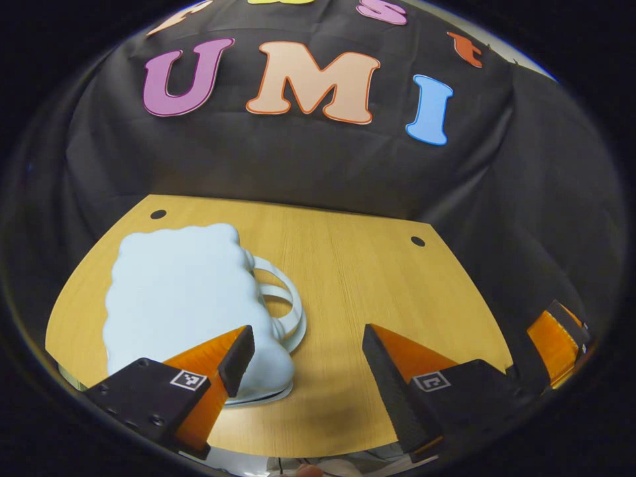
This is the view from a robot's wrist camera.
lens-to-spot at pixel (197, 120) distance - 45 centimeters.
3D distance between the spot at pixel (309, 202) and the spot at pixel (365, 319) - 45 centimeters.
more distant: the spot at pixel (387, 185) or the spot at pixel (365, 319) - The spot at pixel (387, 185).
